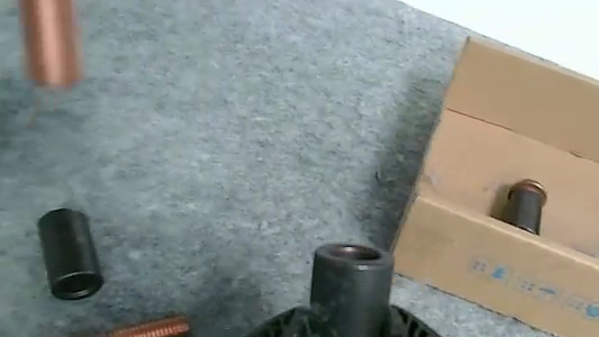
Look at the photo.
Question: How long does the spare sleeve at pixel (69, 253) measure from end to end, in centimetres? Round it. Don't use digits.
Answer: Four centimetres.

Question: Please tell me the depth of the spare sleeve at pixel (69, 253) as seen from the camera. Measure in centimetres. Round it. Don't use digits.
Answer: Nineteen centimetres.

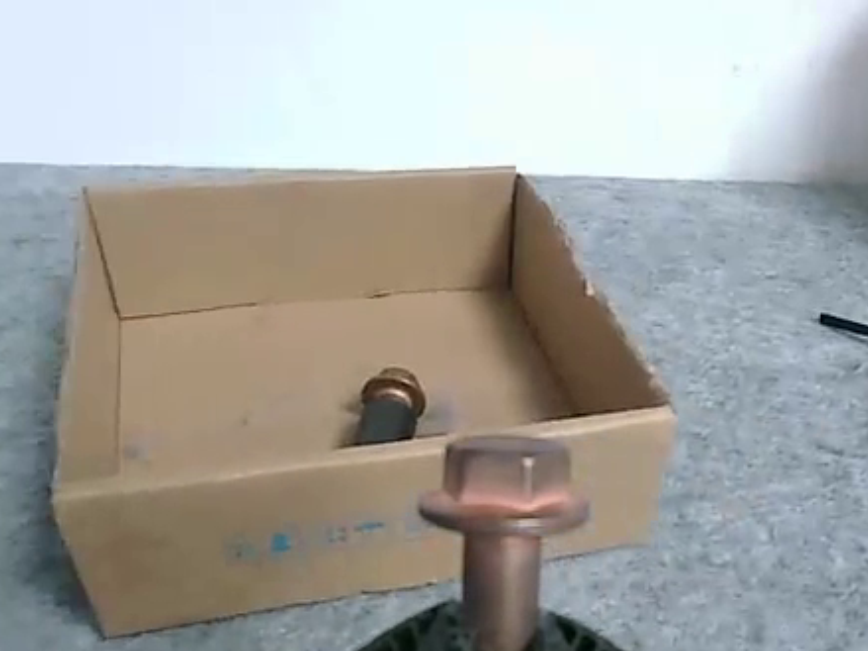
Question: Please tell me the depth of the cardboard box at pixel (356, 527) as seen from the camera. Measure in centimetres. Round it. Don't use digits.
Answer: Twenty-three centimetres.

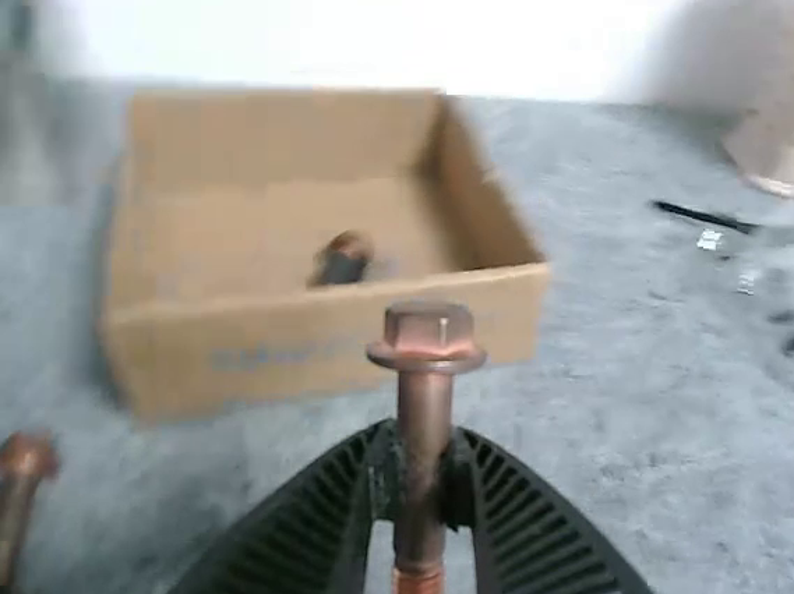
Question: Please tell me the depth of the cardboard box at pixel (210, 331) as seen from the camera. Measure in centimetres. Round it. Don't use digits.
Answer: Twenty centimetres.

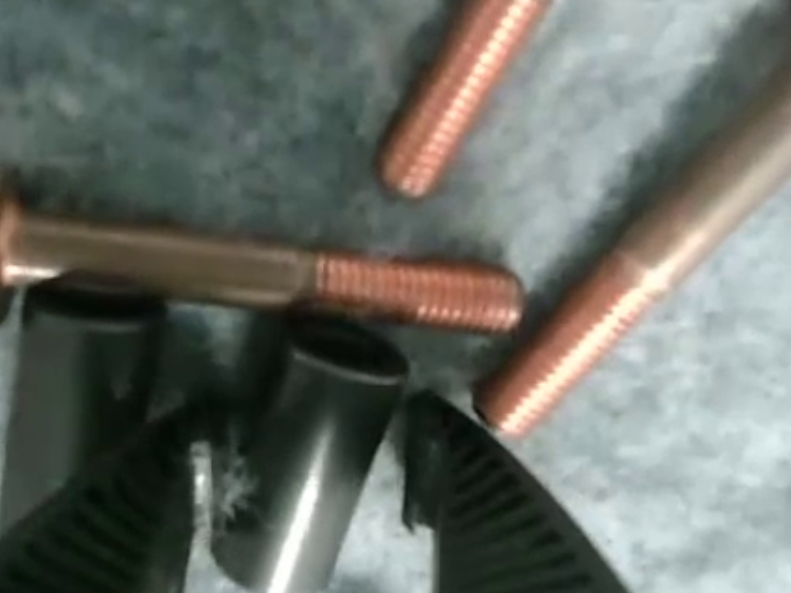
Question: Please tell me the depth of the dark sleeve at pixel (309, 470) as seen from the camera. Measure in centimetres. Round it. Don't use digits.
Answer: Ten centimetres.

